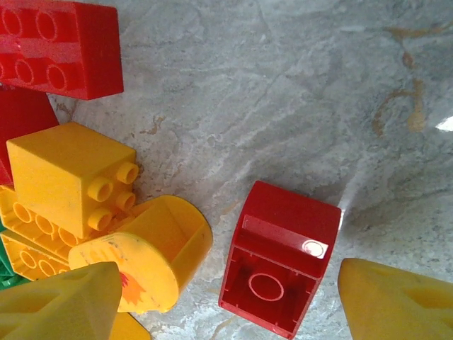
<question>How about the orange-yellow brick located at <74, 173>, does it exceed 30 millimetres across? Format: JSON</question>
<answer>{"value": true}</answer>
